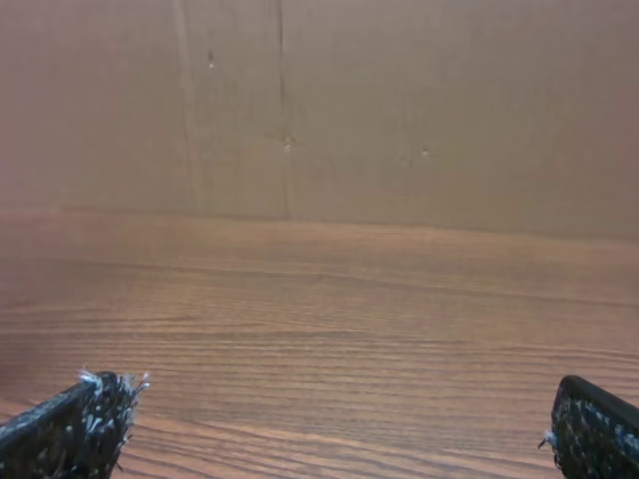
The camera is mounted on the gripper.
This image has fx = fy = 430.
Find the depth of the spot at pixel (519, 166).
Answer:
22.2 inches
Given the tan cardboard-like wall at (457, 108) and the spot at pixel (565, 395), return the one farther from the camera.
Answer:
the tan cardboard-like wall at (457, 108)
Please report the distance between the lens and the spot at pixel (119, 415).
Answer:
3.6 inches
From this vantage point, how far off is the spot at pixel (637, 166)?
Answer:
21.0 inches
